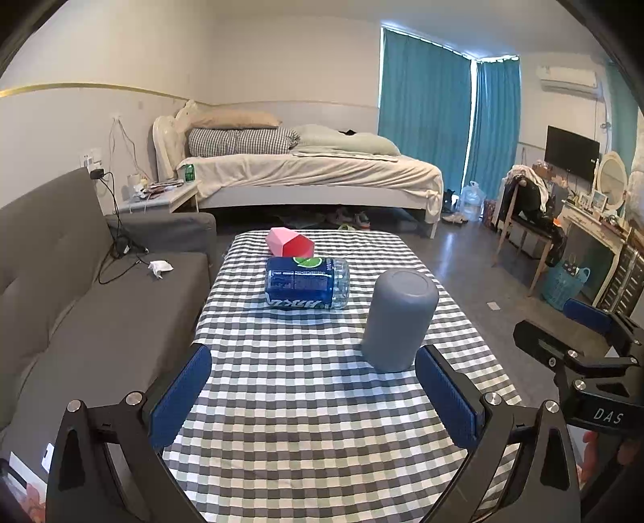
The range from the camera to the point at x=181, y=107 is 5.3 feet.
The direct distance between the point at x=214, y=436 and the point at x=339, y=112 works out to 10.8 feet.
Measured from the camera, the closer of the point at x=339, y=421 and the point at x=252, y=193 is the point at x=339, y=421.
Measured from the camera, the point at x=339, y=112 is 8.5 feet away.
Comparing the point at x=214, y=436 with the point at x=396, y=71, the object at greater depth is the point at x=396, y=71.
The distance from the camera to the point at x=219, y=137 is 5.1 feet.
